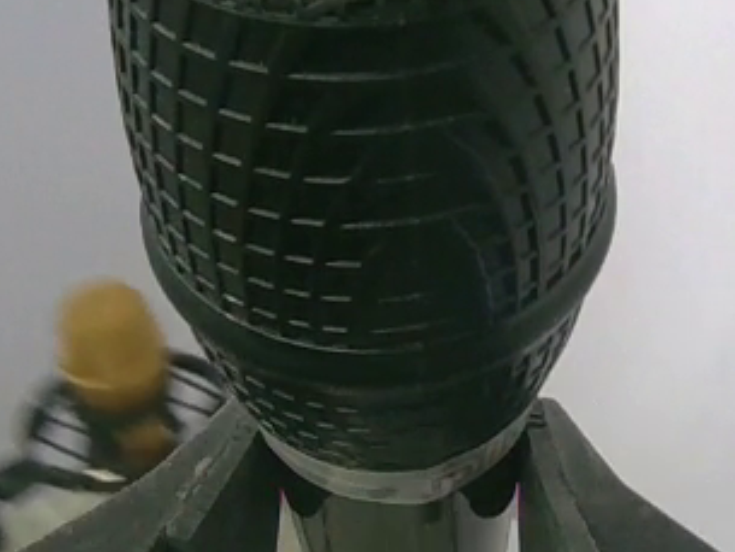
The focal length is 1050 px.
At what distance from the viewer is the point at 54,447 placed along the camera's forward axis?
0.503 meters

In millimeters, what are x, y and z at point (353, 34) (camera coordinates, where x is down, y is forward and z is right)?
(-16, 71, -1)

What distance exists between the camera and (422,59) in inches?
2.85

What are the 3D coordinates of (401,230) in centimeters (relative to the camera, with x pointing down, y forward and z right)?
(-0.4, 8.2, 0.3)

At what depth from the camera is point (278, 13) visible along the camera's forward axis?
2.79 inches

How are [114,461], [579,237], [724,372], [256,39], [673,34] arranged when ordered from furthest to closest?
[114,461] > [724,372] > [673,34] > [579,237] > [256,39]

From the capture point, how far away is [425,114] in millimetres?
75

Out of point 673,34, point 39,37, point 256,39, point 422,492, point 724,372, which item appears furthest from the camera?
point 39,37

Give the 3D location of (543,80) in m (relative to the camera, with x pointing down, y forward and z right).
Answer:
(-0.015, 0.077, 0.013)

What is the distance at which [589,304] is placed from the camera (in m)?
0.437

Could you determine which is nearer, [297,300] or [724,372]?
[297,300]

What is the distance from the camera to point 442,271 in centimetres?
8.6

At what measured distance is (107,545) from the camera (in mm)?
92

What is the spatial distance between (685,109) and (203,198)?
0.991ft

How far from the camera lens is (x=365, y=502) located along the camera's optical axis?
118 millimetres

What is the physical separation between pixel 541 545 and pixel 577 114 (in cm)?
4.5

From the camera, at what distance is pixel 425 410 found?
0.323 feet

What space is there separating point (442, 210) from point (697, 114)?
0.293m

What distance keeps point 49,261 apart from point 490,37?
28.65 inches

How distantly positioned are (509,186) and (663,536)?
0.113 feet

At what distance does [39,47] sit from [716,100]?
0.480 meters

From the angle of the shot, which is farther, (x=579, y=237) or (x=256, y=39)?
(x=579, y=237)

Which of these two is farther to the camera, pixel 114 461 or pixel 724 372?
pixel 114 461
